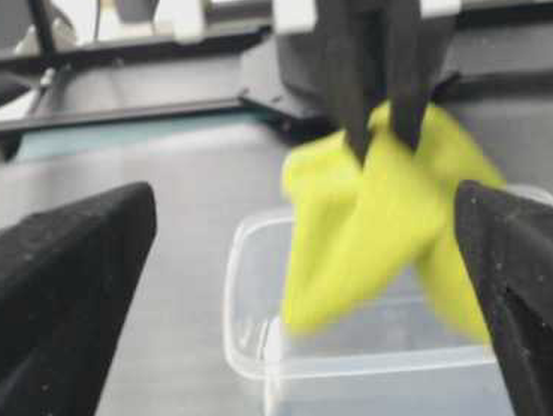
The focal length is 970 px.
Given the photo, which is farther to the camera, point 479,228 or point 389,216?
point 389,216

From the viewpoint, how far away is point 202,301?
0.58 meters

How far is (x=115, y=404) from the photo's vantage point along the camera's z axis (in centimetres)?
51.8

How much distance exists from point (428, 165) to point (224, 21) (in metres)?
0.60

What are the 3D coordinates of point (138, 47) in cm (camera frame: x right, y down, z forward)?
(-12.4, -14.4, 86.5)

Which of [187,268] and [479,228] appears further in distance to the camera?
[187,268]

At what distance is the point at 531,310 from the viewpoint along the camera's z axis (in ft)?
0.43

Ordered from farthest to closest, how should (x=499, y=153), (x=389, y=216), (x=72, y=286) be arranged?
1. (x=499, y=153)
2. (x=389, y=216)
3. (x=72, y=286)

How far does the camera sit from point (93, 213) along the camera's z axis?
135mm

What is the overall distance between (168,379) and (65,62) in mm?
435

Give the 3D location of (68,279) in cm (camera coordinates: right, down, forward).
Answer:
(-2.6, 0.9, 12.4)

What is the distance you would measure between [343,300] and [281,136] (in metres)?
0.36

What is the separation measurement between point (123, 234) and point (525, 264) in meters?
0.06

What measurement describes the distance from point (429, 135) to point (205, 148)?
0.34 m

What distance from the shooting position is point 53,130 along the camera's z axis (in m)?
0.77

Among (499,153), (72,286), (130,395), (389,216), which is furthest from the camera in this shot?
(499,153)

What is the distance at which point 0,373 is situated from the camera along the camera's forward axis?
0.345ft

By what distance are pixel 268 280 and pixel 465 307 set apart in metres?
0.18

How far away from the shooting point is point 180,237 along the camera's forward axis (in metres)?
0.63

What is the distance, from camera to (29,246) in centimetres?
11.7

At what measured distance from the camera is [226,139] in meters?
0.73

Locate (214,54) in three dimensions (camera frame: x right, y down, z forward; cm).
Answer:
(-5.5, -13.6, 85.8)
